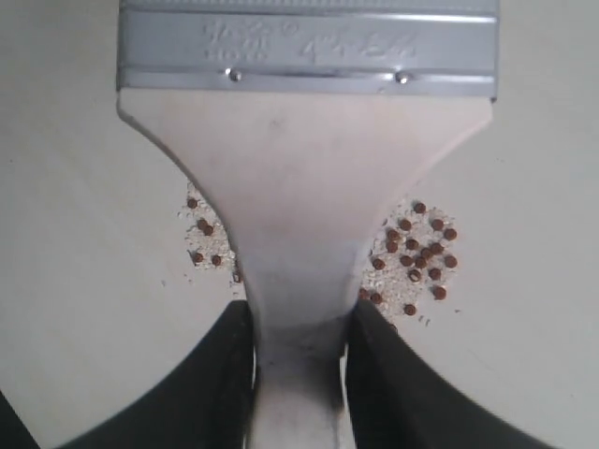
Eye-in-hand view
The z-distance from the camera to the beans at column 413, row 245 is 12.6 inches.
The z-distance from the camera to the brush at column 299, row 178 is 3.7 inches.
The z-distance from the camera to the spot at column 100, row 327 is 15.5 inches.
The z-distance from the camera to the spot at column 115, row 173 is 15.7 inches.
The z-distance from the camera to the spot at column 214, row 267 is 14.4 inches.
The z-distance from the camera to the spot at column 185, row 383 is 3.1 inches.
